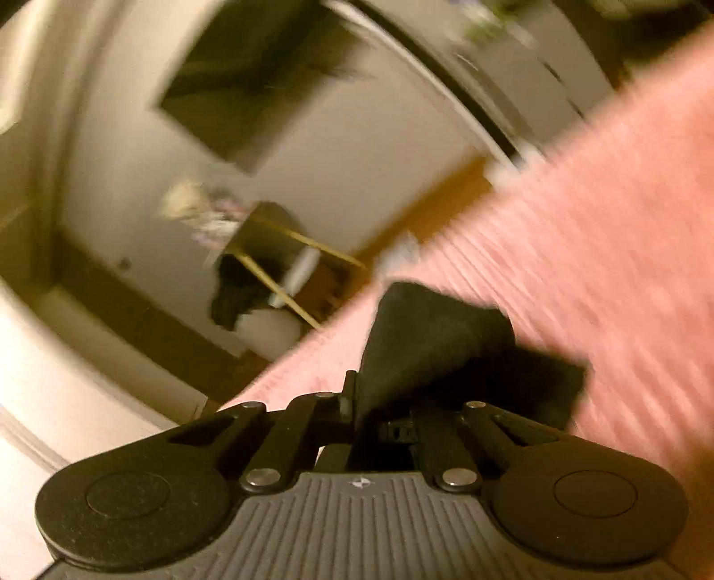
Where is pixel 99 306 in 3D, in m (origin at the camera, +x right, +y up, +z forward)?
(-2.420, -0.040, 2.374)

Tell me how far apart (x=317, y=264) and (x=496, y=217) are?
5.275 feet

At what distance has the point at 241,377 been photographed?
8.145 ft

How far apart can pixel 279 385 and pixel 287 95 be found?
1.461 metres

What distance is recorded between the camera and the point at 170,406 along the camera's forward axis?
271.7 centimetres

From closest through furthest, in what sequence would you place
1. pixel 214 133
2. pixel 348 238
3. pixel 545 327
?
1. pixel 545 327
2. pixel 214 133
3. pixel 348 238

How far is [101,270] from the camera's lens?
214.6 centimetres

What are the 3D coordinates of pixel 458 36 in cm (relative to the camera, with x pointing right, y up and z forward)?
(39.9, 108.0, 98.7)

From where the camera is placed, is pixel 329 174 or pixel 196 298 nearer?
pixel 329 174

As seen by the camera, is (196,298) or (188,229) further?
(196,298)

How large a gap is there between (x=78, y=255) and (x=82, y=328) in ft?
2.602

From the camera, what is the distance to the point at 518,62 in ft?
2.636

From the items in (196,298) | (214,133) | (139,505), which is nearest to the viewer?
(139,505)

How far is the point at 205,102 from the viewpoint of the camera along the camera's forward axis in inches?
51.07

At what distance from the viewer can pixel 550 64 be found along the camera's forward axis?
77.5 centimetres

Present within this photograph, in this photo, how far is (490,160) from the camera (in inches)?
57.33

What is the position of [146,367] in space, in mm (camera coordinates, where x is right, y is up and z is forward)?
(-2116, -646, 2743)

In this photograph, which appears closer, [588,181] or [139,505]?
[139,505]

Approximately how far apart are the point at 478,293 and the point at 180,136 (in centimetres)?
188.4

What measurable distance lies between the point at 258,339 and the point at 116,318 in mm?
1744

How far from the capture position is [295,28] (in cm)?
106.8

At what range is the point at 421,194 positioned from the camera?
1671 millimetres

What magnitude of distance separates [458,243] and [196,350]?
9.087 ft
